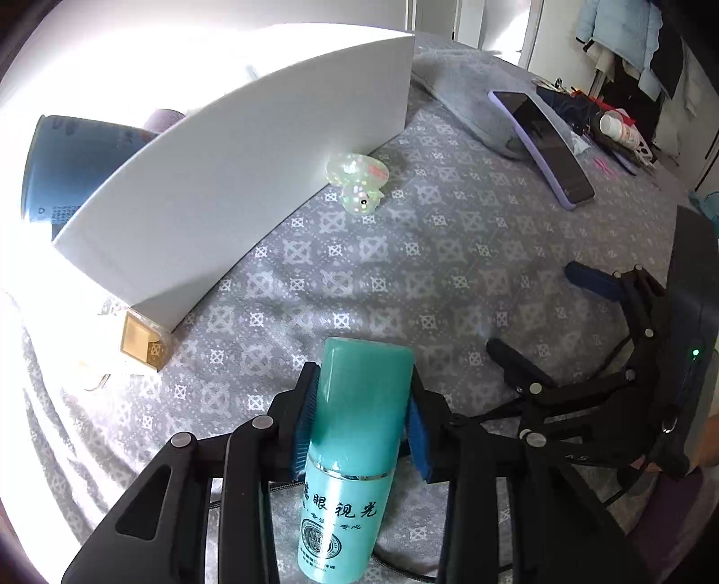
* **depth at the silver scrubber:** silver scrubber not found
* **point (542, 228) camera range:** 19.8cm
